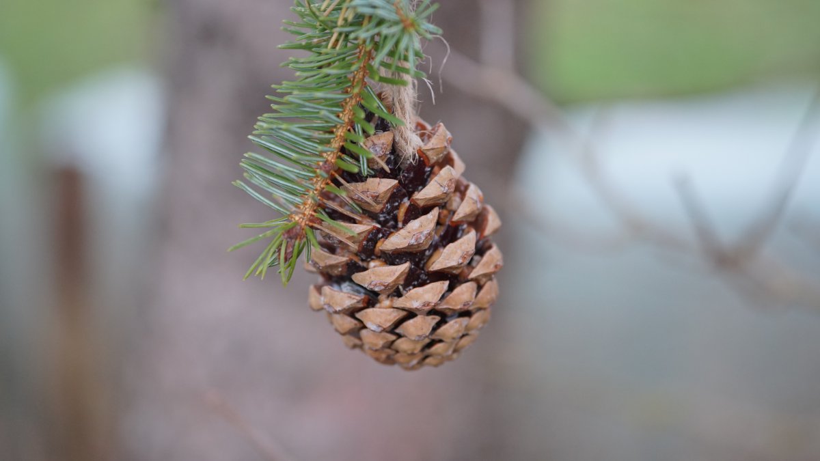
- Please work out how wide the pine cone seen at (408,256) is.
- 59 mm
